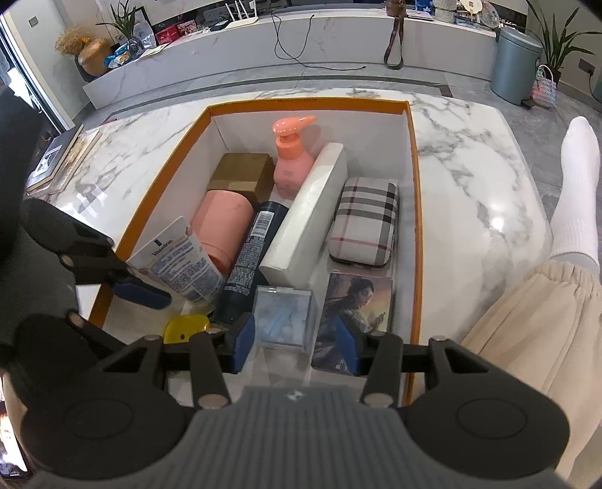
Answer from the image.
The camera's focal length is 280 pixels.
For this image, determine the depth of the surface at (93, 56). Answer in mm. Reply in plain English.
The surface at (93, 56) is at a depth of 1403 millimetres.

Could you estimate how far the surface at (143, 85) is from the camera? Answer in mm. Reply in plain English.
The camera's distance to the surface at (143, 85) comes out to 1663 millimetres.

How far is the surface at (423, 84) away from the surface at (143, 85)? Answer in mm. Reply in plain English.
The actual distance between the surface at (423, 84) and the surface at (143, 85) is close to 1952 millimetres.

Find the depth of the surface at (377, 245). Answer in mm. Reply in plain English.
The surface at (377, 245) has a depth from the camera of 257 millimetres.

how far between the surface at (400, 344) and the surface at (93, 56)
Answer in mm. Reply in plain English.
The estimated distance from the surface at (93, 56) to the surface at (400, 344) is 2688 millimetres.

Roughly how much farther back than the surface at (219, 157) is the surface at (423, 84)? Answer in mm. Reply in plain English.
The additional distance from the camera to the surface at (423, 84), beyond the surface at (219, 157), is 824 millimetres.

So how much further back is the surface at (237, 32) than the surface at (400, 344), then? Answer in mm. Reply in plain English.
The distance from the camera to the surface at (237, 32) exceeds that to the surface at (400, 344) by 1174 millimetres.

Estimate the distance that separates the surface at (219, 157) and the surface at (237, 32). Answer in mm. Reply in plain English.
The surface at (219, 157) and the surface at (237, 32) sit about 1538 millimetres from each other.

